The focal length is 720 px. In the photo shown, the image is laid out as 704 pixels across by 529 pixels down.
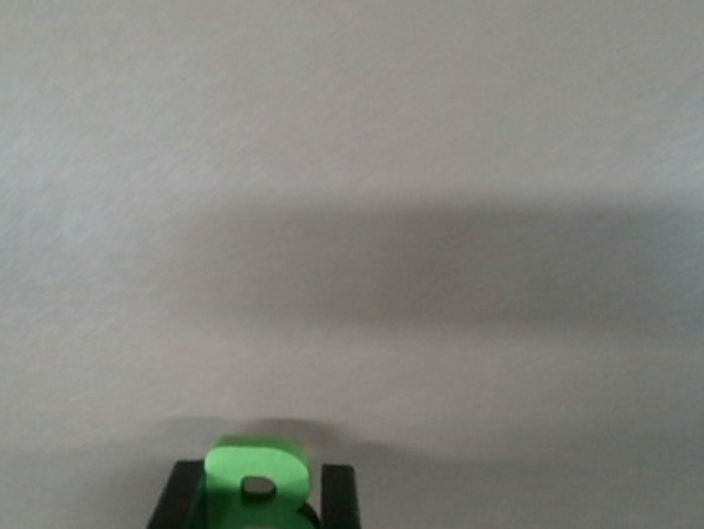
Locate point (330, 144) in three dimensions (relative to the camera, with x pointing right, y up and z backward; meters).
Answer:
(-0.005, 0.027, -0.165)

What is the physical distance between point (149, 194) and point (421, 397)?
0.079m

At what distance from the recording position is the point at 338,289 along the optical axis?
0.548 feet

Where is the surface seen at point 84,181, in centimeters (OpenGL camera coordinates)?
(-6.2, 1.9, -16.3)

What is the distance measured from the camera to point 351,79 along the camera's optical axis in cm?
16.4

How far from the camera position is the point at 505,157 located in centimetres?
16.7

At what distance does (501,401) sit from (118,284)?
0.093 metres

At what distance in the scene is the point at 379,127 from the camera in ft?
0.541

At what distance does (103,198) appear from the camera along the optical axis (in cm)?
16.3

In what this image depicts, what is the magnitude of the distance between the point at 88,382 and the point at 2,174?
52 millimetres

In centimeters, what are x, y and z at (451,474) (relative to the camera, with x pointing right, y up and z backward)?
(2.3, -4.9, -17.2)

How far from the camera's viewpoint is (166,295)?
0.543 feet

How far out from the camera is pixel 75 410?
16.7cm

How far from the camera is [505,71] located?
0.165m

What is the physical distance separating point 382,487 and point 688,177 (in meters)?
0.100

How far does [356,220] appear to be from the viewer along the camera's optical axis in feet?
0.545

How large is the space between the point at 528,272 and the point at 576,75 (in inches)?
1.81

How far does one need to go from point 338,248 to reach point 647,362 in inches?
3.01
